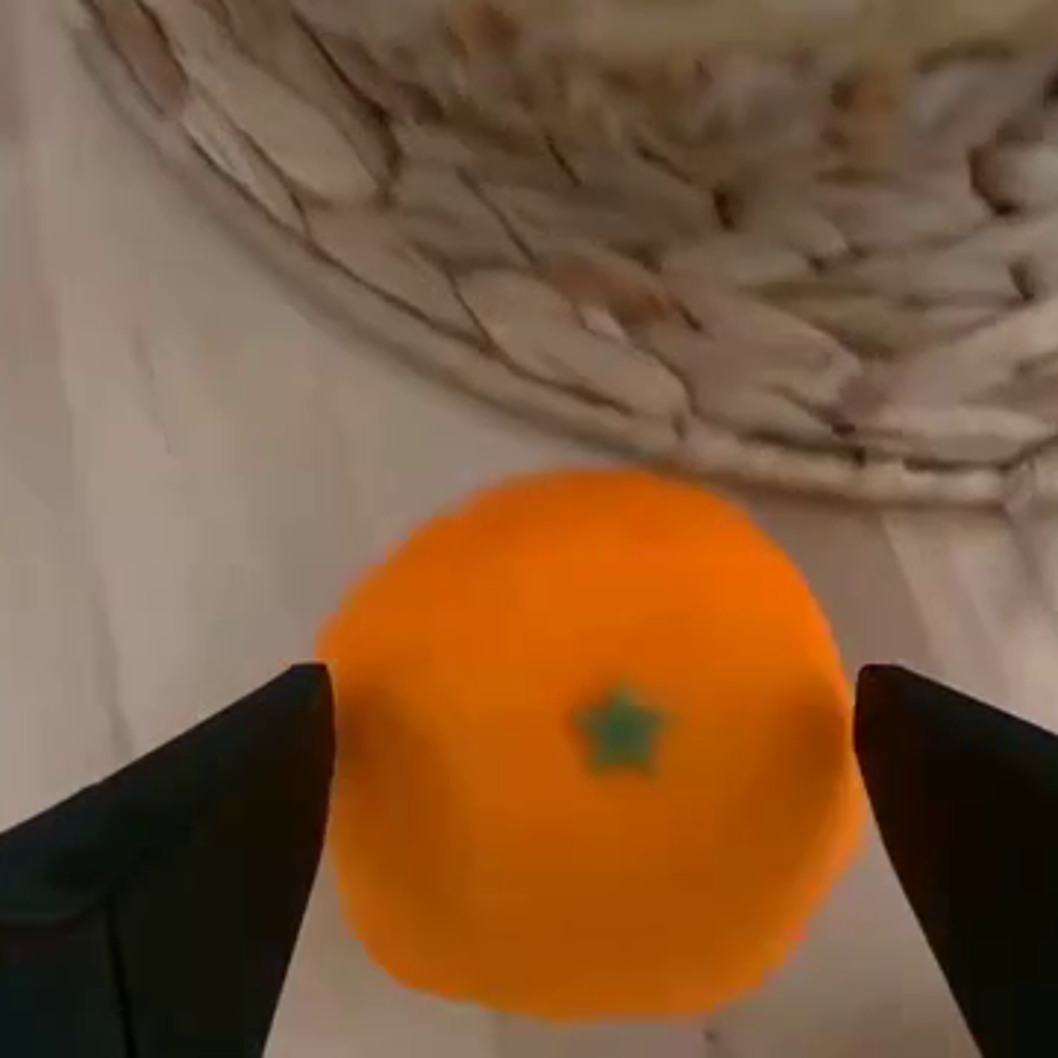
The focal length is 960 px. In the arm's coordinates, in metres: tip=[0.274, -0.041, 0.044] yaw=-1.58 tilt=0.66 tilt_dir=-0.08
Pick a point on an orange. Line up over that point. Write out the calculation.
Orange: at (598, 853)
Spot straight below the gripper: (615, 697)
Error right in the image ≈ -0.003 m
Error up in the image ≈ -0.017 m
Image right, in the arm's axes = (cos(yaw), sin(yaw)) = (cos(-1.58), sin(-1.58)) = (-0.009, -1.000)
Image up, in the arm's axes = (-sin(yaw), cos(yaw)) = (1.000, -0.009)
Move = error right × image right + error up × image up = -0.003 × (-0.009, -1.000) + (-0.017) × (1.000, -0.009) = (-0.017, 0.003) m
Goal = tip + move = (0.274, -0.041) + (-0.017, 0.003) = (0.257, -0.038) m
Length of the move = √((-0.017)² + 0.003²) = 0.017 m
Lined up before moving (within 0.02 m)? 0.017 < 0.02, so yes
